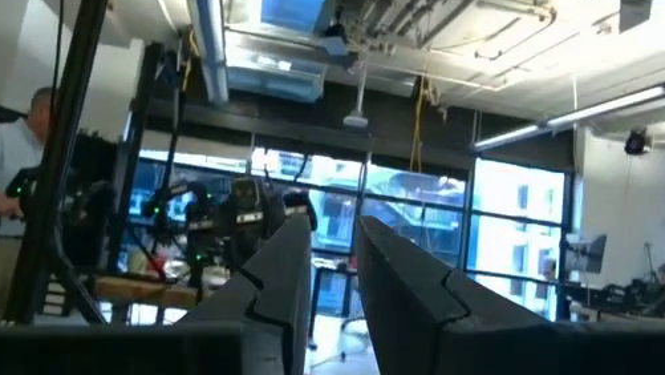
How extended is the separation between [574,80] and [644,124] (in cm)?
110.2

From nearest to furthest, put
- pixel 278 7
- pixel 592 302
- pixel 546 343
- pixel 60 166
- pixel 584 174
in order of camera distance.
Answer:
pixel 546 343 → pixel 60 166 → pixel 278 7 → pixel 592 302 → pixel 584 174

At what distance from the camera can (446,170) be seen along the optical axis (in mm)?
4938

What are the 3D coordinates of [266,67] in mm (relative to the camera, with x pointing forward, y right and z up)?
(4232, -667, 1197)

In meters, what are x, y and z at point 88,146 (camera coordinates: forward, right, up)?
(3.570, -2.105, 0.347)

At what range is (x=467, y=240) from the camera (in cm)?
482.0

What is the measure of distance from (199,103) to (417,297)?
4970 millimetres

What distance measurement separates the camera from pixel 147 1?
3.52 metres

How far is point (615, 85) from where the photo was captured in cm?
416.9

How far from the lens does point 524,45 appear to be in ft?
12.35

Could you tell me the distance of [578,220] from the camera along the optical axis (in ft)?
14.83

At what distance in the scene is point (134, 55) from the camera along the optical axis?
3.86 metres

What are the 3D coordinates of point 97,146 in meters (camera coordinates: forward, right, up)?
(3.592, -2.033, 0.349)

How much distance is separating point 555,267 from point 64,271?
470.8cm

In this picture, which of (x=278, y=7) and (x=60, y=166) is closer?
(x=60, y=166)

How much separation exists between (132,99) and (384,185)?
8.915 ft

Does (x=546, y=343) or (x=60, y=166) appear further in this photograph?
(x=60, y=166)

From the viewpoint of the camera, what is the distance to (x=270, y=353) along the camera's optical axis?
4.0cm

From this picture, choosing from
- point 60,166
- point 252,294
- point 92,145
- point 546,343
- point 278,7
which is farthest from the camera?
point 92,145

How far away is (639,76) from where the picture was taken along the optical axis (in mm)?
3961

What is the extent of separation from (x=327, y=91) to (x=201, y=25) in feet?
6.26

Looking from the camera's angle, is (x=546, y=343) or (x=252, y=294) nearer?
(x=546, y=343)

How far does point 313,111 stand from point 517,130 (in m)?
2.26
